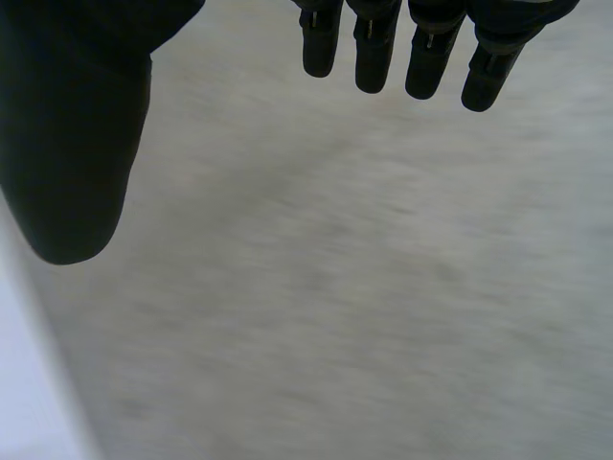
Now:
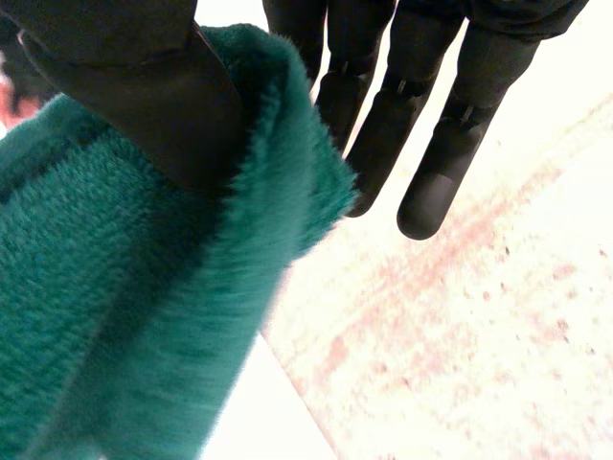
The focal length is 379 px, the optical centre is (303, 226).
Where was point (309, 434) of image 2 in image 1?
[39, 372]
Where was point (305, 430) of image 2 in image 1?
[33, 367]
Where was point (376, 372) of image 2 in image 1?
[140, 311]
